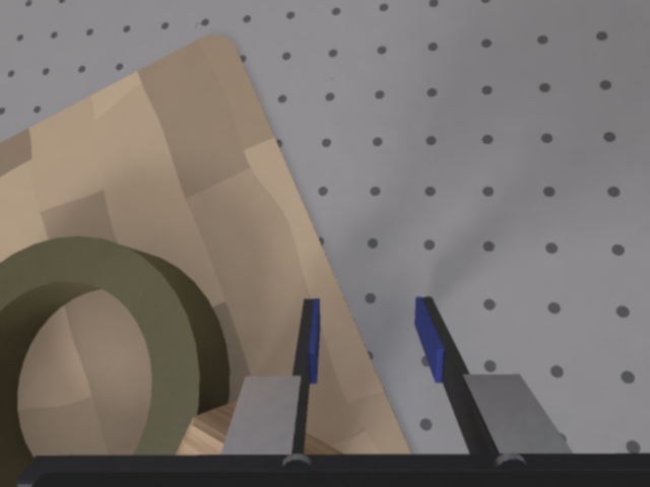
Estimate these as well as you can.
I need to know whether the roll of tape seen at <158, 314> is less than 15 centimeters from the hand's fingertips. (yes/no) yes
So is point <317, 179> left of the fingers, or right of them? left
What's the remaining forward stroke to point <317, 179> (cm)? 4.0 centimeters
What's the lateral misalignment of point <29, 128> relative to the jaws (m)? left: 0.158 meters
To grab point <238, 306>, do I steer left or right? left
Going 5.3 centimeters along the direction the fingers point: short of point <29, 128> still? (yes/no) yes
